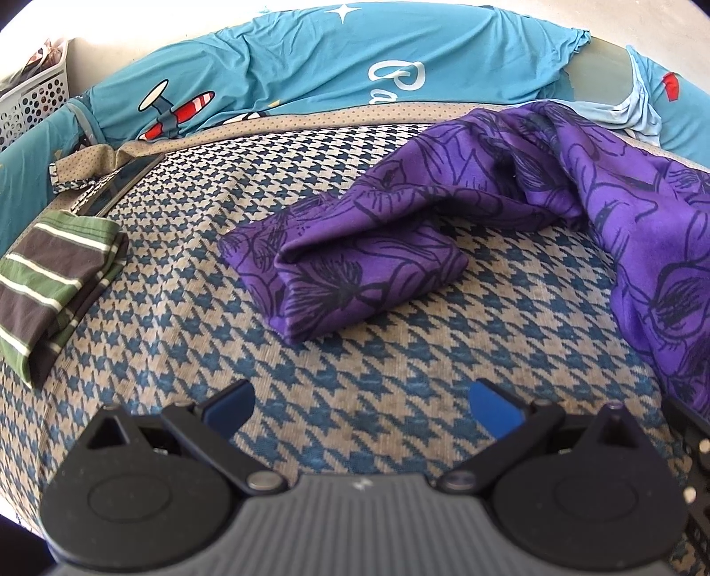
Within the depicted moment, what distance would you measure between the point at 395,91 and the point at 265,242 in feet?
0.983

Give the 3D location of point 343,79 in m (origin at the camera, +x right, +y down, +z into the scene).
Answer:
(-0.026, -0.312, 0.378)

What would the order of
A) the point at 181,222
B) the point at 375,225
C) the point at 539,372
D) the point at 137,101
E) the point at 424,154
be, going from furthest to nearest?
the point at 137,101, the point at 181,222, the point at 424,154, the point at 375,225, the point at 539,372

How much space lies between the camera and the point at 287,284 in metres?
0.179

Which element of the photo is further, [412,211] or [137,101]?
[137,101]

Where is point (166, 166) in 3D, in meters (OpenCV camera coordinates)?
(-0.274, -0.195, 0.374)

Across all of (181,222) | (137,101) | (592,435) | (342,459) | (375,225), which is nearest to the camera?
(592,435)

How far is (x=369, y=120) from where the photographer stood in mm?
383

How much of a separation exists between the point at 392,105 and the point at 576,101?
27.7cm

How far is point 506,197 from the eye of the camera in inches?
8.44

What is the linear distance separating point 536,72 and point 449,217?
0.308 m

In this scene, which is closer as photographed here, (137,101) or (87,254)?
(87,254)

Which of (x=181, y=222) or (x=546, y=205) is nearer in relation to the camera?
(x=546, y=205)

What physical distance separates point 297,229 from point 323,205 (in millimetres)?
29

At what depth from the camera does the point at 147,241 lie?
278 mm

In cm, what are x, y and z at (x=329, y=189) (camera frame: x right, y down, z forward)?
(-3.1, -10.8, 29.4)

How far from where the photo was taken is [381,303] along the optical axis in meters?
0.186

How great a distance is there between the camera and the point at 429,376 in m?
0.173

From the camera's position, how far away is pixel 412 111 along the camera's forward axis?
37.1cm

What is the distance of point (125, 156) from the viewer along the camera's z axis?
1.395ft

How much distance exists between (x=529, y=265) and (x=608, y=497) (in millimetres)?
204

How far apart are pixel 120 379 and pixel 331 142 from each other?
0.326 m

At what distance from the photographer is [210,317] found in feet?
0.688
